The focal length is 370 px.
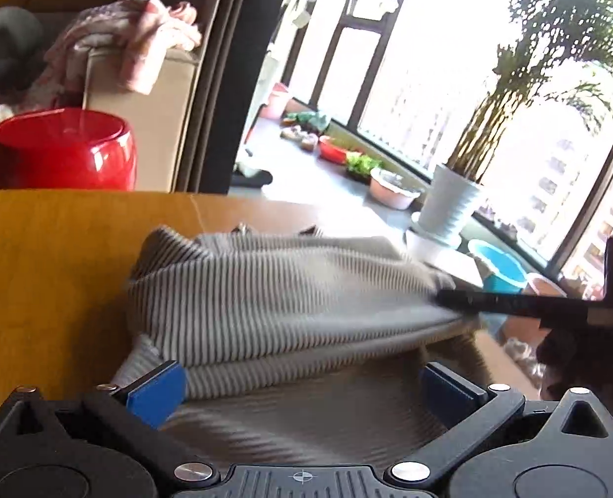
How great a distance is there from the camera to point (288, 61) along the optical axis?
3.86 meters

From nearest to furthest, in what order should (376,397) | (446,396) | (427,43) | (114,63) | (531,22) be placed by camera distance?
(446,396) → (376,397) → (114,63) → (531,22) → (427,43)

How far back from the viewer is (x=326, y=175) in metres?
2.47

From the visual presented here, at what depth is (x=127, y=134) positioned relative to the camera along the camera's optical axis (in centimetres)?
48.4

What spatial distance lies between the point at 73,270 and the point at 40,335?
7.3 centimetres

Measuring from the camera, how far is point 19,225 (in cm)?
27.3

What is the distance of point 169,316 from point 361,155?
8.479 ft

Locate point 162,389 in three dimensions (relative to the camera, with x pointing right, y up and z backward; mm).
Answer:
(-48, -46, -109)

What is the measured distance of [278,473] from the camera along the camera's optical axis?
5.8 centimetres

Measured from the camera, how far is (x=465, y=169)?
1.83 metres

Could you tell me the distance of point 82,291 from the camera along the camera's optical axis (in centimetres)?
24.2

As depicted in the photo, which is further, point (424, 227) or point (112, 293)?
point (424, 227)

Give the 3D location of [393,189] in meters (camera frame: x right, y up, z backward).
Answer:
(0.540, 0.372, -2.237)

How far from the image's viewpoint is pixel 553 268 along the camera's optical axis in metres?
1.69

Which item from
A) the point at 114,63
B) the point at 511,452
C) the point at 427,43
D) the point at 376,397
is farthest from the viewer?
the point at 427,43

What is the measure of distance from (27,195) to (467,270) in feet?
4.48

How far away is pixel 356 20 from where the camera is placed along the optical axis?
293.3 cm

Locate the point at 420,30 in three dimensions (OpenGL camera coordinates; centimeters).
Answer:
(88.0, 170.7, -239.9)

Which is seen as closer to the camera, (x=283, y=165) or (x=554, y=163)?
(x=554, y=163)

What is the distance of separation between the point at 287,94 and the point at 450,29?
5.889ft

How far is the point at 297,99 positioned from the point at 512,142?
2.42 m

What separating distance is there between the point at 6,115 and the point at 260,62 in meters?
0.96

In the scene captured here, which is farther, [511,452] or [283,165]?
[283,165]
